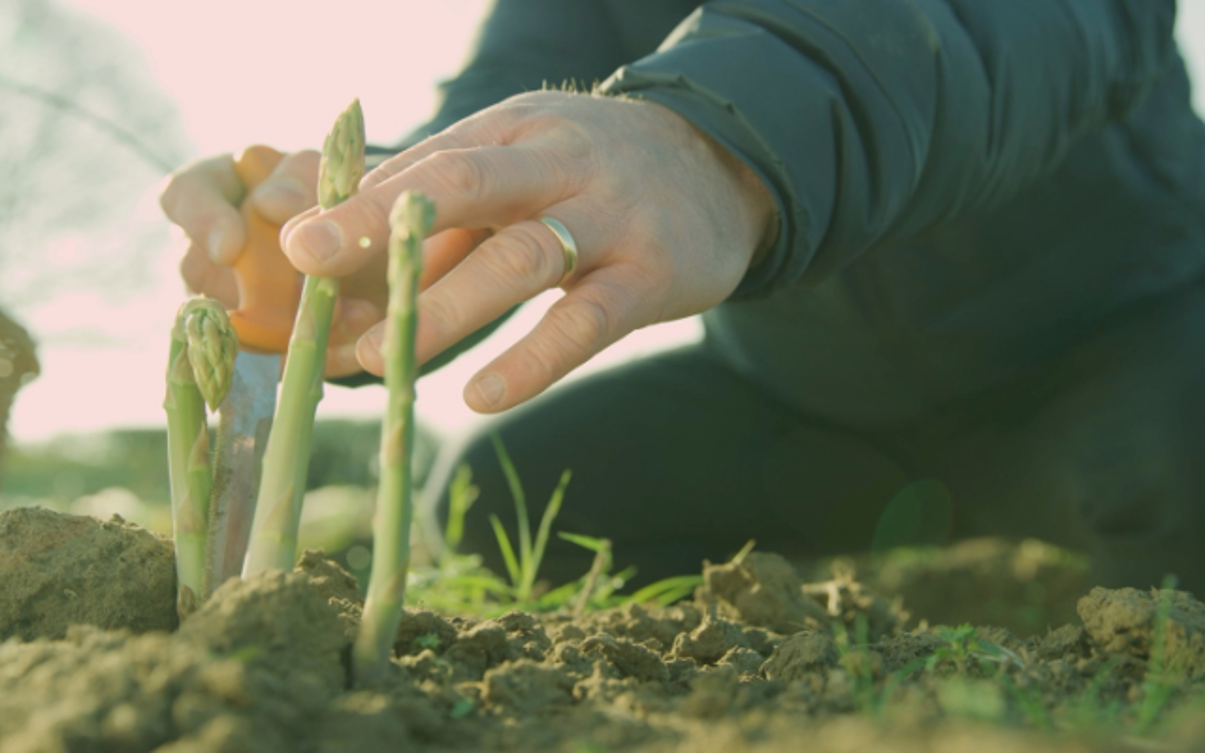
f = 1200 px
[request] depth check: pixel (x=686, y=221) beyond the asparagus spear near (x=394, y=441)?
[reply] Yes
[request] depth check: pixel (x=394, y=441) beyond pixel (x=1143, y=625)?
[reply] No
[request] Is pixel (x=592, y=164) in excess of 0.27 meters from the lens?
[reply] Yes
